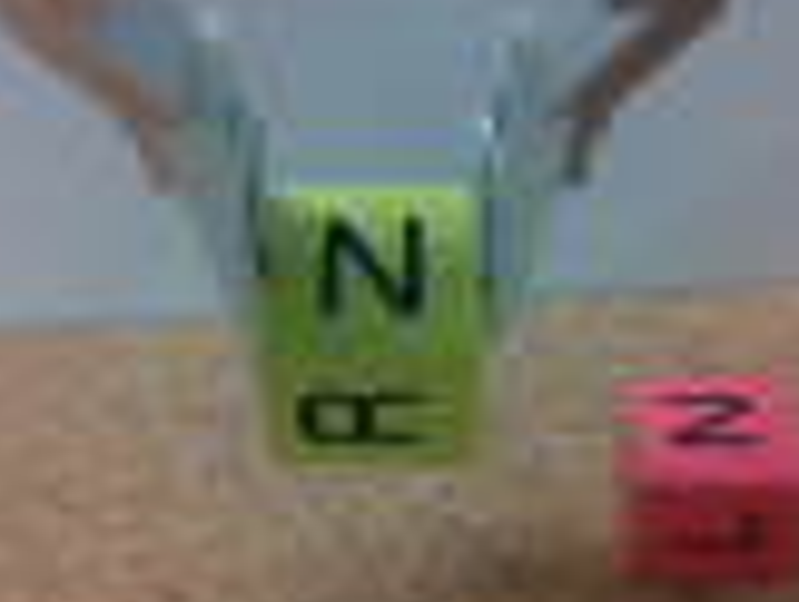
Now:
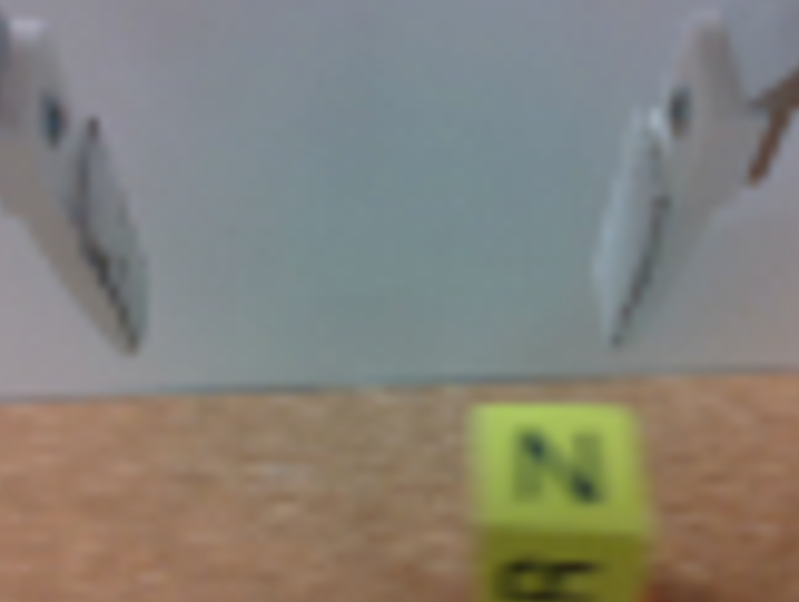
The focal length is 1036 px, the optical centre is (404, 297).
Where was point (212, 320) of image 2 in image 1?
hidden
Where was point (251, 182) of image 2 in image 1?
[380, 87]
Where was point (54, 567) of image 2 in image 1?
[201, 469]
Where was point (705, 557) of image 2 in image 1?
out of view
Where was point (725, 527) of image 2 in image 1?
out of view
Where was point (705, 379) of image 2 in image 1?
out of view
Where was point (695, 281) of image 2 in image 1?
out of view
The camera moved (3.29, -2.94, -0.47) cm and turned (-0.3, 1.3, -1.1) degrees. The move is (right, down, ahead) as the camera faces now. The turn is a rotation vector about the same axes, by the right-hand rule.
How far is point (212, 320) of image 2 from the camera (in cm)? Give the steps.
Match in image 1: hidden, so can't triangulate
Depth ≈ 32.7 cm
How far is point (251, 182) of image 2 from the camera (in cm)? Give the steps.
Match in image 1: (380, 87)
Lens distortion: small
Corrected for the turn = (380, 87) rotated by (0.3, -1.3, 1.1) degrees = (361, 81)
Shift in x = 361 − 251 = 110 px
Pixels from centre = 361 − 404 = -43 px
Depth = (focal length × move right − pixels from centre × move ahead) / shift = (1036 × 3.29 − (-43) × (-0.47)) / 110 = (3408.44 − 20.21) / 110 = 3388.23 / 110 = 30.8 cm
